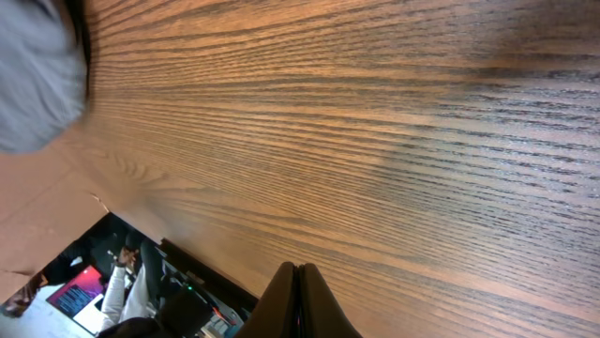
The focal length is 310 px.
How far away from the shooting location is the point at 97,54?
230mm

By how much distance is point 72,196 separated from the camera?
2.657 ft

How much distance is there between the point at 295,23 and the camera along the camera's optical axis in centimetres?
10.7

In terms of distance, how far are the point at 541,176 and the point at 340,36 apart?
74mm

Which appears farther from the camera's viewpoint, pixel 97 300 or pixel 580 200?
pixel 97 300

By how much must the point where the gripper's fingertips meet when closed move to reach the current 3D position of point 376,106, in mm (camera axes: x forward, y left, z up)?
(13, -28, 56)

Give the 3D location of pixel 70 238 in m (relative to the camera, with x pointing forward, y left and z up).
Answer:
(0.834, 0.628, -0.194)

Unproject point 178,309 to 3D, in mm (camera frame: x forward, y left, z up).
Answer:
(430, 169, -201)

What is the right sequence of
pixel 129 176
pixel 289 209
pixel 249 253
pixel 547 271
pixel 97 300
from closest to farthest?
1. pixel 547 271
2. pixel 289 209
3. pixel 249 253
4. pixel 129 176
5. pixel 97 300

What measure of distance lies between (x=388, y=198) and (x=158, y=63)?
15.3 centimetres

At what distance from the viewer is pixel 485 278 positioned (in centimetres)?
12.6

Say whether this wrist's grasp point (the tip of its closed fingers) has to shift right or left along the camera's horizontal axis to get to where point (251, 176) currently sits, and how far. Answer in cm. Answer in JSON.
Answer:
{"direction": "left", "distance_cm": 2.9}

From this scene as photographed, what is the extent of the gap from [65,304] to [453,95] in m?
3.410

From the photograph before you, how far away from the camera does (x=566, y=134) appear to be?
0.078 m

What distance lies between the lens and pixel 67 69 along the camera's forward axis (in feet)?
0.836

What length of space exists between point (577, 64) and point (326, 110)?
0.075 metres

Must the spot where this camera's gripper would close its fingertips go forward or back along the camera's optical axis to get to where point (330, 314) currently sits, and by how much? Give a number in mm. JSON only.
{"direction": "back", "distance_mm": 34}

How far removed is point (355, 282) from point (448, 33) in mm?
162

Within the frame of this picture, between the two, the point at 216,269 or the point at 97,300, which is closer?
the point at 216,269

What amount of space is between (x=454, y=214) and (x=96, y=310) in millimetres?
3272

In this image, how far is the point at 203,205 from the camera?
0.956 feet

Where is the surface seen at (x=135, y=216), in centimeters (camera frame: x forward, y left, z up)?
(60.2, 32.2, -9.7)

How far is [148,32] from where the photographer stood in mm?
168

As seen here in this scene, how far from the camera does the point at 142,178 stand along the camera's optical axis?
379 mm

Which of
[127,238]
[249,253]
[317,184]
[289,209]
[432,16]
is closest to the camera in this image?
[432,16]

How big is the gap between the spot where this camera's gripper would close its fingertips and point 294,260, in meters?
0.149

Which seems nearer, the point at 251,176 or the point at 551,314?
the point at 551,314
